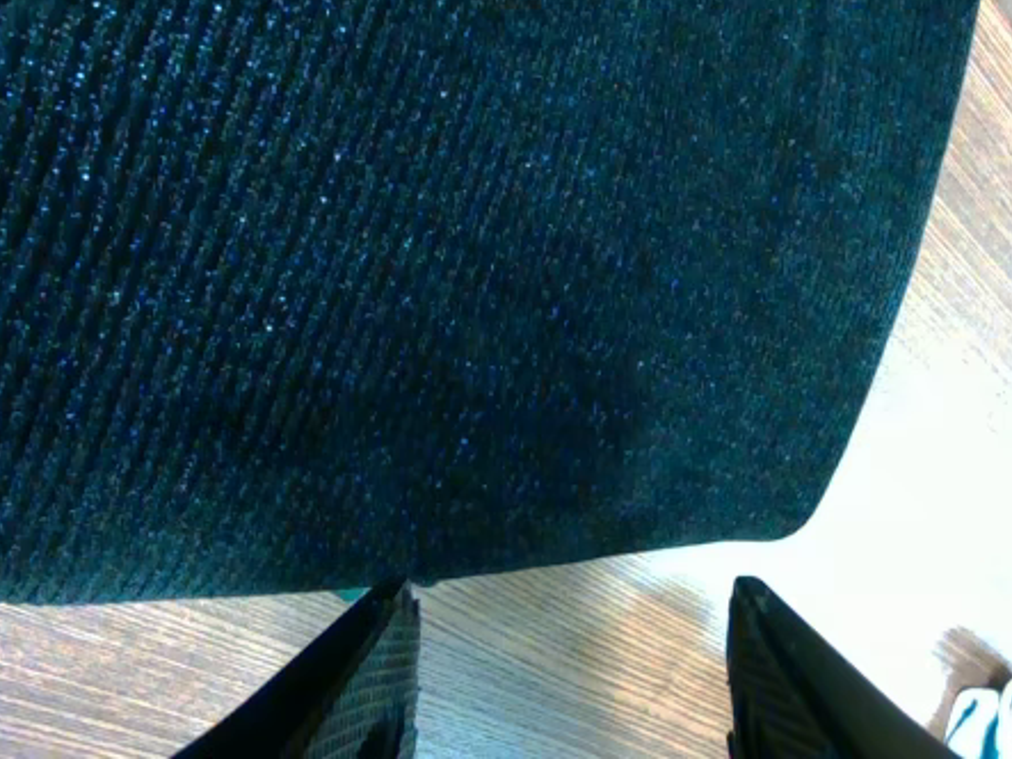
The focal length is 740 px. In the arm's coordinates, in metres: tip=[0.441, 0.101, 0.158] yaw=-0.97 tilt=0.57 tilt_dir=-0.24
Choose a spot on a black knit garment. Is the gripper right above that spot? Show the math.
Black knit garment: at (382, 245)
Where the gripper would land: (477, 523)
Error right in the image ≈ -0.019 m
Error up in the image ≈ 0.047 m
Image right, in the arm's axes = (cos(yaw), sin(yaw)) = (cos(-0.97), sin(-0.97)) = (0.565, -0.825)
Image up, in the arm's axes = (-sin(yaw), cos(yaw)) = (0.825, 0.565)
Move = error right × image right + error up × image up = -0.019 × (0.565, -0.825) + 0.047 × (0.825, 0.565) = (0.028, 0.042) m
Goal = tip + move = (0.441, 0.101) + (0.028, 0.042) = (0.469, 0.143) m
Length of the move = √(0.028² + 0.042²) = 0.050 m
Lined up (within 0.02 m)? 0.050 ≥ 0.02, so no
